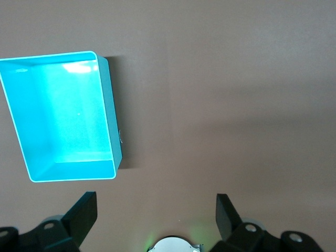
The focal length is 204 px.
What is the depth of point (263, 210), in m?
0.660
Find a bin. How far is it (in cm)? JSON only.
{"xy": [63, 113], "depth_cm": 59.9}
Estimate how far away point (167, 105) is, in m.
0.581
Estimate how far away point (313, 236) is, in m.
0.679
